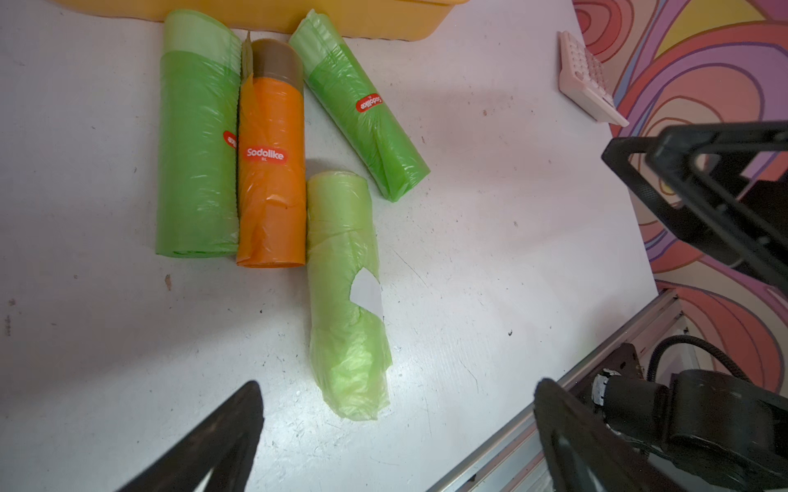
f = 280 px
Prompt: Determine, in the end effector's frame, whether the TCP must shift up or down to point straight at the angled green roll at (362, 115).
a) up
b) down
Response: a

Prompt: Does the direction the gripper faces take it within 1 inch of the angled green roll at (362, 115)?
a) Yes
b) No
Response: b

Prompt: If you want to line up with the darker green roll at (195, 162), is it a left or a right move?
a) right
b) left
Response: b

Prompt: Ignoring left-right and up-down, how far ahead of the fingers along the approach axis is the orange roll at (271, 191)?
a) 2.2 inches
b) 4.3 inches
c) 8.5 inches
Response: b

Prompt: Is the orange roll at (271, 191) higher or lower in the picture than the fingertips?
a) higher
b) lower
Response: a

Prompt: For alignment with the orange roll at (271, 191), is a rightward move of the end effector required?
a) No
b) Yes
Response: a

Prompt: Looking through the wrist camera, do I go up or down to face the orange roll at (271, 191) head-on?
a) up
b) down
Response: a

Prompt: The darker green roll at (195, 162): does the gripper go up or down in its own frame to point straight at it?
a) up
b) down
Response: a

